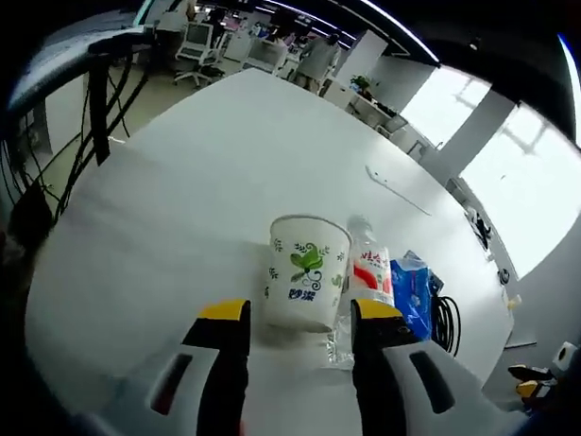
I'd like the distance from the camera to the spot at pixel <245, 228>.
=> About 8.0 in
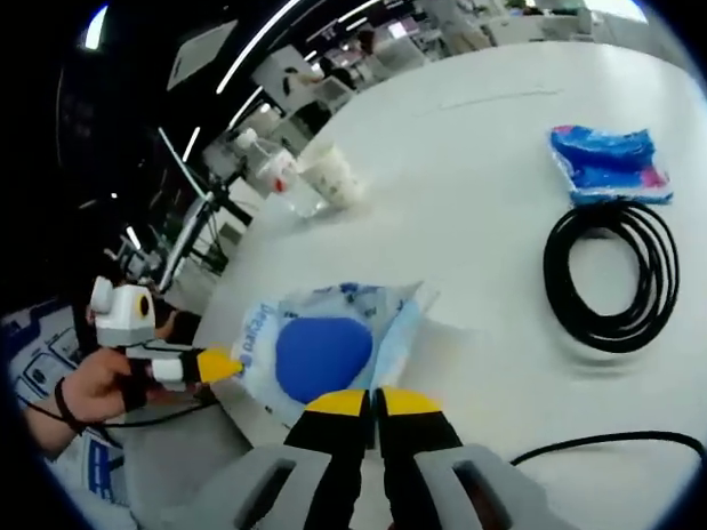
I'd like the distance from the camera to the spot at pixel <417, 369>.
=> About 6.1 in
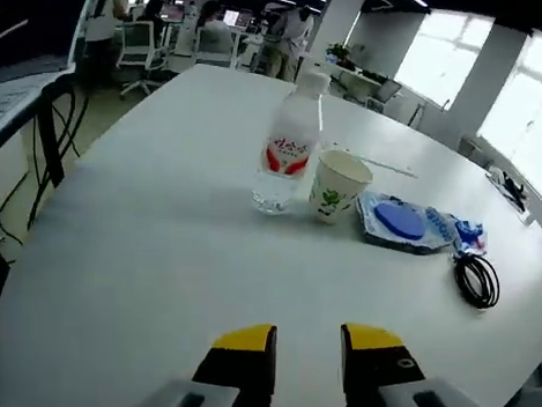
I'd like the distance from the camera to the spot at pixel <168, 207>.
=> About 11.0 in
